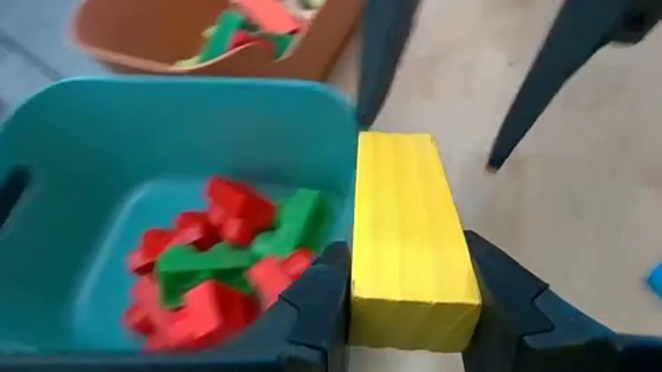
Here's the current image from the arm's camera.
One person says the yellow ridged bar is left of the red block @ <220, 311> in the camera view; another says right. Which word did the correct person use: right or left? -> right
Suppose the yellow ridged bar gets packed so it sits right over the red block @ <220, 311>. In the photo, does the yellow ridged bar move left or right? -> left
Which image half, left or right, should the arm drop a lid in so it is on the other side from the green block @ <189, 267>? -> right
